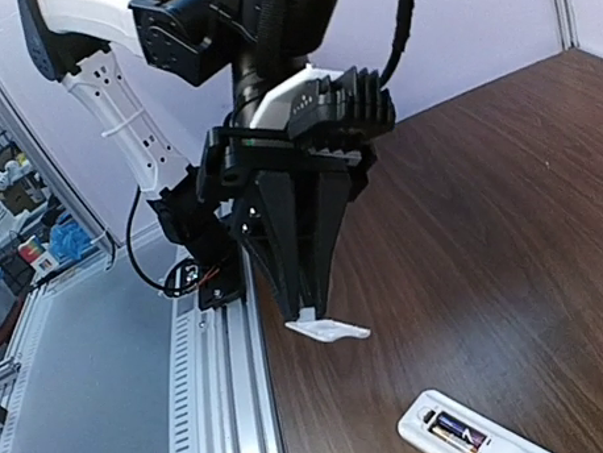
[request] Is it the case that point (581, 17) lies farther from the camera than point (287, 393)? Format: JSON
[reply] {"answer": true}
[request] quick check: point (387, 7) or point (410, 427) closer to cam? Format: JSON
[reply] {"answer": "point (410, 427)"}
[request] Tell me how far into the scene point (159, 219) sits, measured from the camera. Use m. A rough figure will do. Format: JSON
[reply] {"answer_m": 0.57}
[request] When you look at this picture and think about how far things are from the camera, which would you say is nearer, point (545, 411) or point (1, 167)? Format: JSON
[reply] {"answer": "point (545, 411)"}
[request] What is the distance between point (159, 219) and point (410, 427), measured point to point? Use m. A rough figure will do. Format: JSON
[reply] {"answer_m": 0.40}
